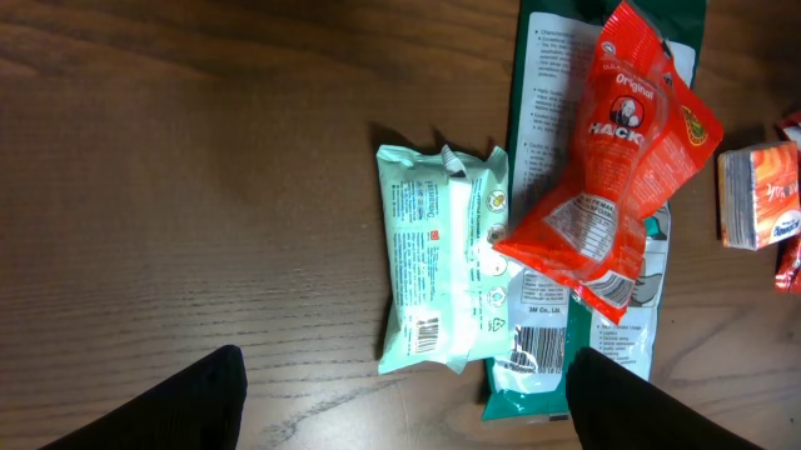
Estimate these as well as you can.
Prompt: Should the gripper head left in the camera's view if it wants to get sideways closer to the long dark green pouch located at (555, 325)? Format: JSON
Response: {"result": "no"}

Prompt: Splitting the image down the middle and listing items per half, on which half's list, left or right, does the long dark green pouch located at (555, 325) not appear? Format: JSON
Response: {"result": "left"}

